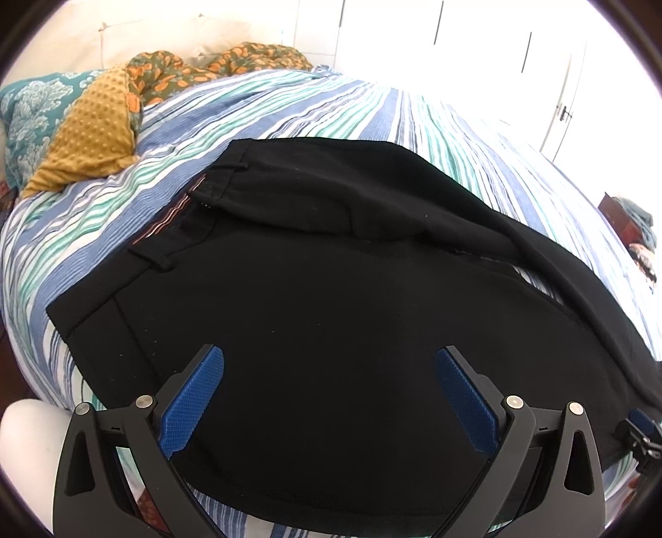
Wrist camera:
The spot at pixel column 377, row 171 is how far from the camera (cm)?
29.3
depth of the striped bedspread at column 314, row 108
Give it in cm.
50.2
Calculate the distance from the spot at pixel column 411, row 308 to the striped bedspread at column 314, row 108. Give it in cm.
53.8
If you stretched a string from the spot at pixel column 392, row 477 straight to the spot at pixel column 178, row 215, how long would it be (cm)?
26.3
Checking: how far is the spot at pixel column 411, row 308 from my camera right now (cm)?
16.1
